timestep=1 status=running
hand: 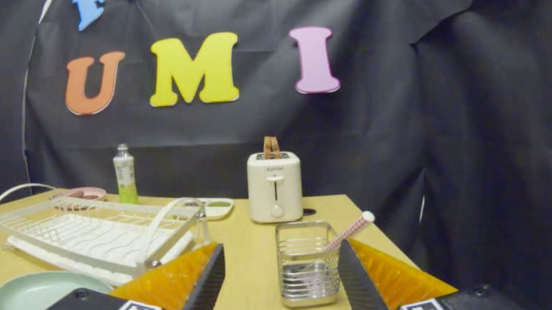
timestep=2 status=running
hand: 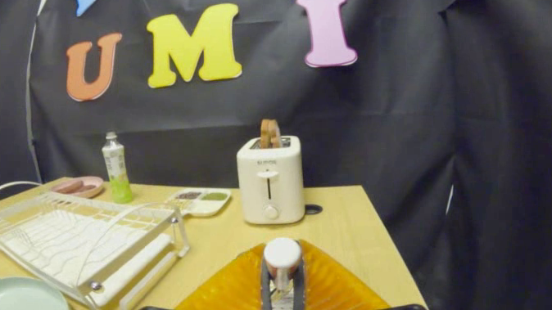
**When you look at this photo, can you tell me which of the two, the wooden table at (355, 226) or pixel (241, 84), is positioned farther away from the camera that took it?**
pixel (241, 84)

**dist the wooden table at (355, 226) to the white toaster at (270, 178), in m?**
0.186

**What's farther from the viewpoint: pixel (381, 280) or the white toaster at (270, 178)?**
white toaster at (270, 178)

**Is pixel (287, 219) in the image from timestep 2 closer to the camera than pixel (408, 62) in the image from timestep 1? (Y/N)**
Y

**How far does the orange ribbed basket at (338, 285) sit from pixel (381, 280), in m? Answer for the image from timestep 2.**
0.238

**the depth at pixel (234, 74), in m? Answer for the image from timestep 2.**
0.753

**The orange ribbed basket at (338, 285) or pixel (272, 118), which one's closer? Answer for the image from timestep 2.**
orange ribbed basket at (338, 285)

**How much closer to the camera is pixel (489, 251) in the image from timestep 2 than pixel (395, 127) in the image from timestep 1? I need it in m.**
0.403

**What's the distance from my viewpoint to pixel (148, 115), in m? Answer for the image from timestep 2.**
0.800

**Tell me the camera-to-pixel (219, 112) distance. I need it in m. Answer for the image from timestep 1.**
0.870

